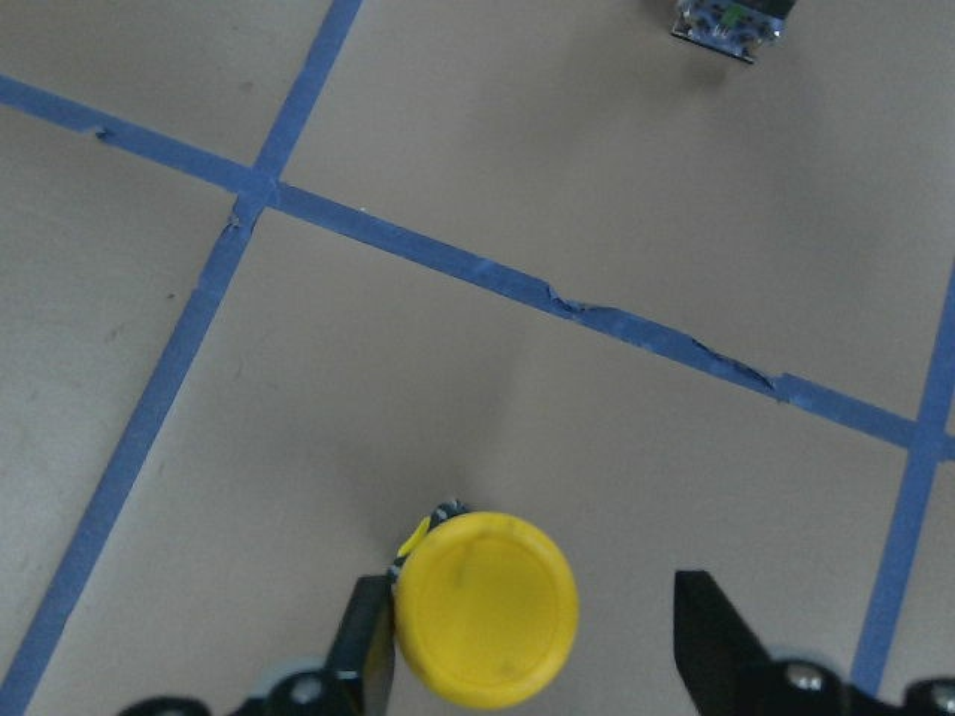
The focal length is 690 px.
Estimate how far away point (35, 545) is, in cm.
21.4
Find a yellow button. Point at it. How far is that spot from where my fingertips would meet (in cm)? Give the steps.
Where the fingertips would meet: pixel (531, 607), depth ≈ 16.0 cm
Yellow button: pixel (485, 595), depth ≈ 14.1 cm
Ahead = object depth - fingertip depth = 14.1 - 16.0 = -1.9 cm
Right of the fingertips ≈ -1.1 cm
Down from the fingertips ≈ -0.9 cm
Total distance = sqrt(ahead^2 + right^2 + down^2) = sqrt((-1.9)^2 + (-1.1)^2 + (-0.9)^2) = 2.4 cm
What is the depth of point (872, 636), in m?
0.214
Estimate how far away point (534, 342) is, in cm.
22.9
